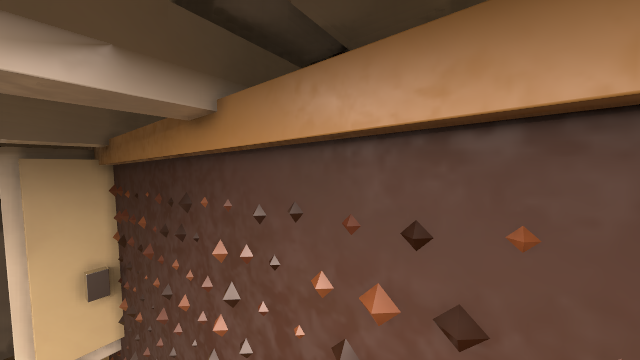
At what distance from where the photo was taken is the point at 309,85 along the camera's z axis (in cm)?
26.3

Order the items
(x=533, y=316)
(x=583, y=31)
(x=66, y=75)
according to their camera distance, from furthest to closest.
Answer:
(x=66, y=75) → (x=533, y=316) → (x=583, y=31)

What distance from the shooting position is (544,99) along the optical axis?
0.151m

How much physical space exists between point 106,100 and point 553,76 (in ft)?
1.498

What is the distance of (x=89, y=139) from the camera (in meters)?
0.724

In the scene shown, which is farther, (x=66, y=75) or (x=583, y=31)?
(x=66, y=75)

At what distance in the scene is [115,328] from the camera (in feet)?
2.955

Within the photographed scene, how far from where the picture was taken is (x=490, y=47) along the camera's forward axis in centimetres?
16.5

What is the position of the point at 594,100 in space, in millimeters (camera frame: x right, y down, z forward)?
(166, -48, 141)

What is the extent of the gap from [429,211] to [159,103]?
0.371 metres

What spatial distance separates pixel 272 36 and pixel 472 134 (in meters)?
0.443

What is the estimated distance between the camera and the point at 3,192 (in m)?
0.728

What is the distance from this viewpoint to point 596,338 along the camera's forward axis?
0.170 metres

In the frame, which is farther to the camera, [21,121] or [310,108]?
[21,121]

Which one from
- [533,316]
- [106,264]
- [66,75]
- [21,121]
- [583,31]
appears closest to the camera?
[583,31]

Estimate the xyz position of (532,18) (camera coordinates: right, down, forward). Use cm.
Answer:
(13.9, -10.5, 15.2)

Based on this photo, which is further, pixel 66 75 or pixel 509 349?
pixel 66 75

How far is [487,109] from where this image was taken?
0.168 m

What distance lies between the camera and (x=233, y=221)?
435mm

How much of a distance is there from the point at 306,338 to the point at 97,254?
954 millimetres

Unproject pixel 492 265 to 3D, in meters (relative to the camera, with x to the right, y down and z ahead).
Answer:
(0.151, 0.075, 0.204)

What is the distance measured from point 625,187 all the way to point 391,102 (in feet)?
0.556

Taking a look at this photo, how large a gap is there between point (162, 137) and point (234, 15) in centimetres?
29.3
